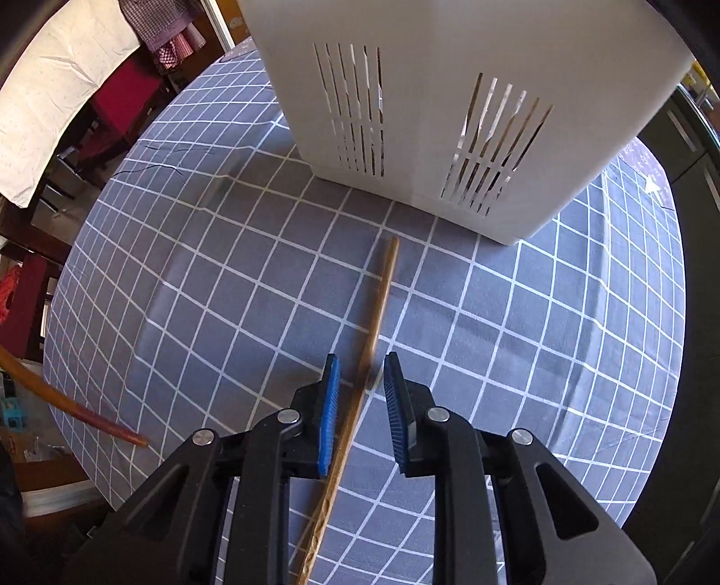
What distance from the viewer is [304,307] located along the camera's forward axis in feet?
0.46

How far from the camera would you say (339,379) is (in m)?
0.13

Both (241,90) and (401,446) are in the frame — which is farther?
(241,90)

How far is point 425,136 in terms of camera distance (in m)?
0.09

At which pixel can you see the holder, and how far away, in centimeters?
[450, 113], 7.3 centimeters

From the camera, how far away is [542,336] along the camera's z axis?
126 mm

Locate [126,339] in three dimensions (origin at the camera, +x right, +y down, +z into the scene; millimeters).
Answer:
(-166, 30, 147)

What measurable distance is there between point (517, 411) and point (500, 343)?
0.04 m

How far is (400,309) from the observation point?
0.448 feet

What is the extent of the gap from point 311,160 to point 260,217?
4.6 centimetres

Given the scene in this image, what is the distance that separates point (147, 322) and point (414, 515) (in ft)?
0.66

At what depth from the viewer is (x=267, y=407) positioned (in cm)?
13.1

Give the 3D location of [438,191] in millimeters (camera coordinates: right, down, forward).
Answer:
(38, -50, 121)

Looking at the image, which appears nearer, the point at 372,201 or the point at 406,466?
the point at 406,466

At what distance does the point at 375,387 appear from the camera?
12.9 centimetres

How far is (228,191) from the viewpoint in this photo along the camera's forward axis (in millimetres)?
163

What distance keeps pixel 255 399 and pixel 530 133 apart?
0.17m

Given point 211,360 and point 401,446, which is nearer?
point 401,446
